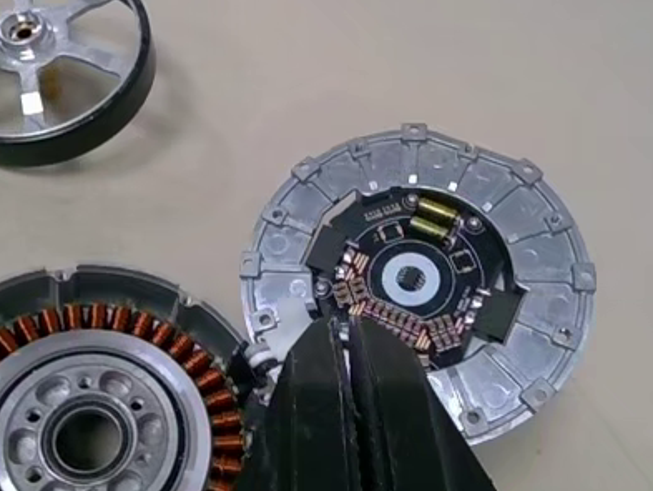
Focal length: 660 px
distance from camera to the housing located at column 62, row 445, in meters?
around 0.144 m
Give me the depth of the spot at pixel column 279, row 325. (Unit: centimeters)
around 16.3 cm
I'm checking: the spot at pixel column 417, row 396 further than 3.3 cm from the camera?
yes
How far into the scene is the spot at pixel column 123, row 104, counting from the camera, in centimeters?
around 22.0 cm
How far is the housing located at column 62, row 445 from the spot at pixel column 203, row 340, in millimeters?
around 42 mm
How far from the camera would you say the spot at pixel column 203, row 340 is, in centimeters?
around 16.7 cm
